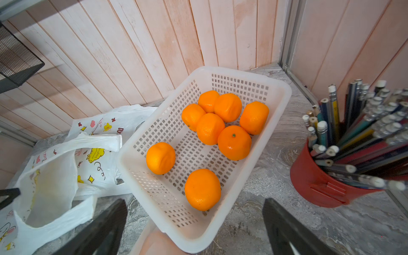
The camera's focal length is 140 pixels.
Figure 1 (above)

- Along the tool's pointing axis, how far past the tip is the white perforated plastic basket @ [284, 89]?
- 23.5 centimetres
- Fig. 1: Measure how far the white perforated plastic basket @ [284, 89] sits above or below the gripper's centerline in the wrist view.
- 1.8 centimetres up
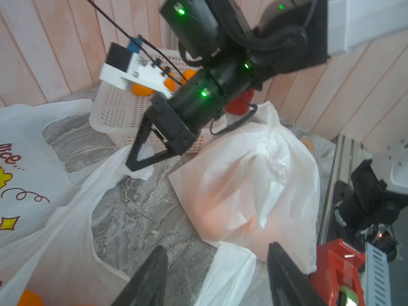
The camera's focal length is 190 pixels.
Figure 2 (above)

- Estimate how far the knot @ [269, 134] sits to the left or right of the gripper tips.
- 8.0 centimetres to the right
